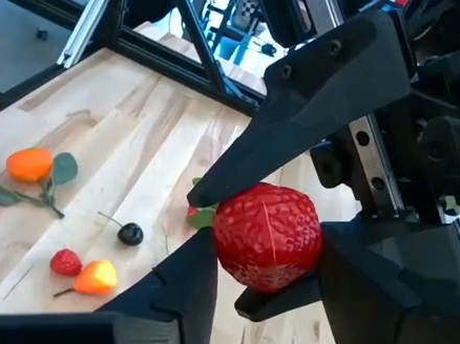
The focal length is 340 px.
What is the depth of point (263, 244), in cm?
9.3
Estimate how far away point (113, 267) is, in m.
0.316
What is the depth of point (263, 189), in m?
0.101
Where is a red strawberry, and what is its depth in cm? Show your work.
Pixel: (267, 231)
Edges: (245, 192), (291, 281)
Size in the image = √((291 - 245)² + (281 - 192)²) = 100 px
Real size ≈ 2.9 cm
Depth = focal length × real size / size in the image = 340 × 2.9 / 100 = 9.9 cm
